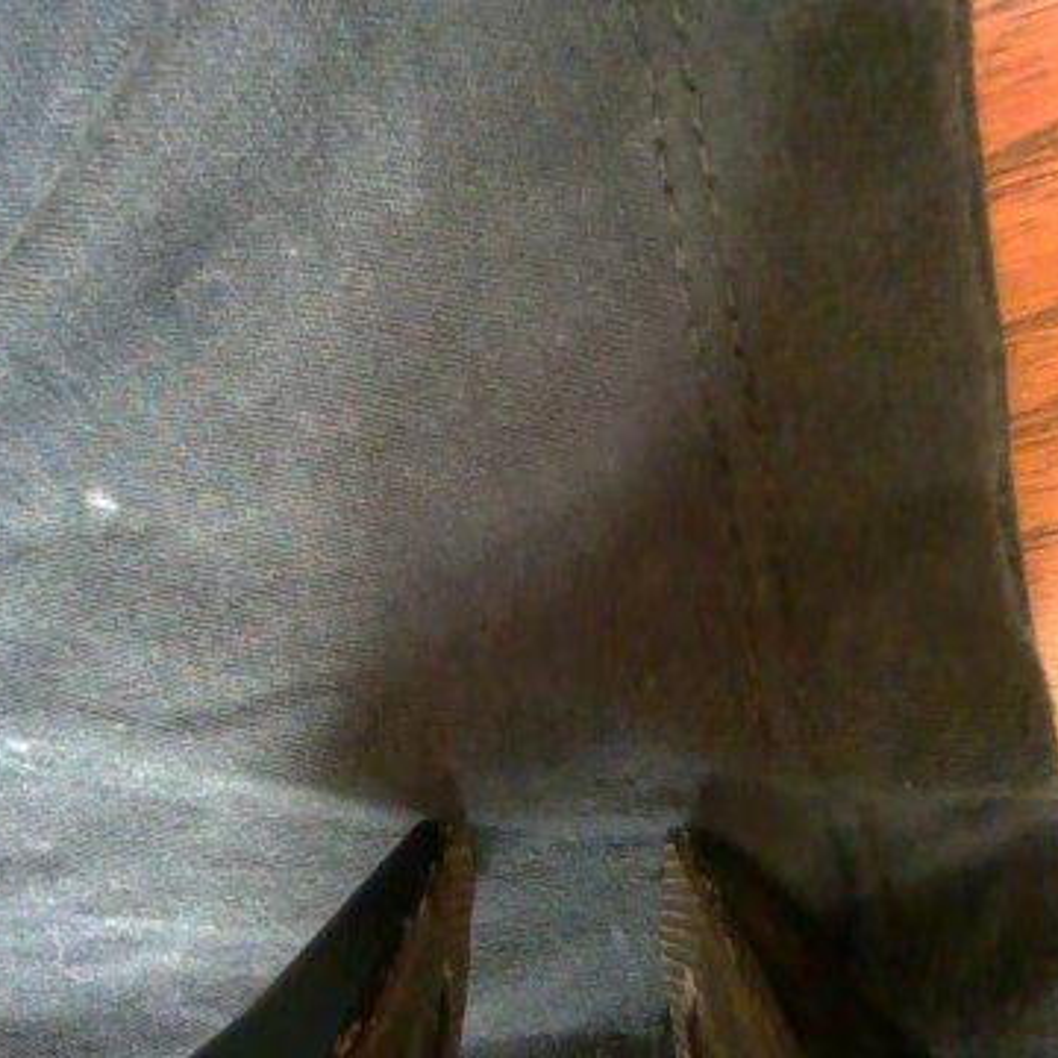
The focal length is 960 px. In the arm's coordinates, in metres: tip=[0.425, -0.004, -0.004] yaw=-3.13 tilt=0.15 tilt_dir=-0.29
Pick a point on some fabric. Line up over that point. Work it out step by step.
Fabric: pixel (321, 386)
Spot straight below the gripper: (567, 851)
Offset right in the picture: about -0.022 m
Offset up in the picture: about 0.048 m
Picture right, in the arm's axes = (cos(yaw), sin(yaw)) = (cos(-3.13), sin(-3.13)) = (-1.000, -0.012)
Picture up, in the arm's axes = (-sin(yaw), cos(yaw)) = (0.012, -1.000)
Move = offset right * picture right + offset up * picture up = -0.022 * (-1.000, -0.012) + 0.048 * (0.012, -1.000) = (0.023, -0.048) m
Target = tip + move = (0.425, -0.004) + (0.023, -0.048) = (0.448, -0.052) m
Length of the move = sqrt(0.023^2 + (-0.048)^2) = 0.053 m
Lined up before the move (within 0.02 m)? 0.053 >= 0.02, so no
